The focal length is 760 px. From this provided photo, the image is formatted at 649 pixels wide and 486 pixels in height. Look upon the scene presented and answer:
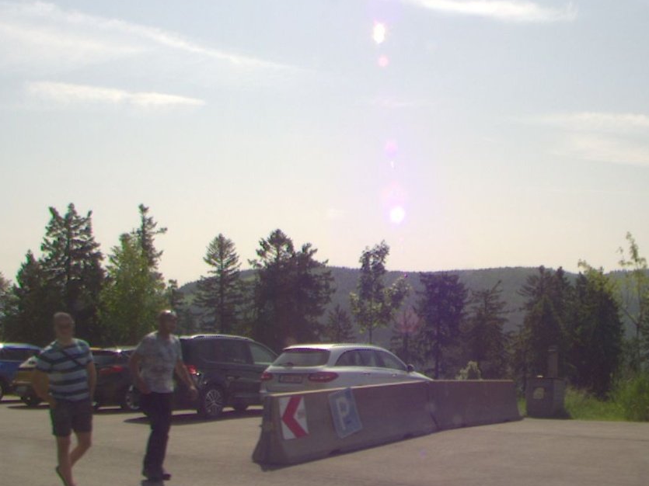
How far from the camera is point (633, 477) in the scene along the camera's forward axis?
7.83 metres

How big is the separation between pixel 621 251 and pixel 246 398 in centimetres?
955

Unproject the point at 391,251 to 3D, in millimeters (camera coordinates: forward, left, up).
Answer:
(21225, -1889, -218)

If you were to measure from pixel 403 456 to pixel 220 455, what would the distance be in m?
2.37

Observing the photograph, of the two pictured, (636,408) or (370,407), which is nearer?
(370,407)

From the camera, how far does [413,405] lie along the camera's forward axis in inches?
471

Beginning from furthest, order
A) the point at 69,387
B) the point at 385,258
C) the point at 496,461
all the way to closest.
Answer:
1. the point at 385,258
2. the point at 496,461
3. the point at 69,387

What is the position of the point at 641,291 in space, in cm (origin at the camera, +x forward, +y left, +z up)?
(1745, -754, -108)

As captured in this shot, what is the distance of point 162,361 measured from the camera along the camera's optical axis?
8332mm

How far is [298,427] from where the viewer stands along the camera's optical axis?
9478mm

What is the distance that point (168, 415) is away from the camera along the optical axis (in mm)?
8397

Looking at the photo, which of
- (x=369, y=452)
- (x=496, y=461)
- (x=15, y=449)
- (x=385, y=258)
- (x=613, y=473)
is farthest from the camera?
(x=385, y=258)

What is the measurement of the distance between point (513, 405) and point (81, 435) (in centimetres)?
1018

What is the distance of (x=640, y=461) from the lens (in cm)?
883

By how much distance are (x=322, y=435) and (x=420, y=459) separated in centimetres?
139

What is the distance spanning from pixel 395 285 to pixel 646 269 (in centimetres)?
662

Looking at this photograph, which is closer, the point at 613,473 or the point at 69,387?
the point at 69,387

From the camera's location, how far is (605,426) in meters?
13.8

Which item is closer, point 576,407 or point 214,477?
point 214,477

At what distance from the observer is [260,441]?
11383mm

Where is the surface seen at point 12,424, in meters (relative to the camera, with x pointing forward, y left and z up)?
(14.41, 5.68, -3.22)

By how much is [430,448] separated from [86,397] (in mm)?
4879

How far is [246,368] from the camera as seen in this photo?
16025mm
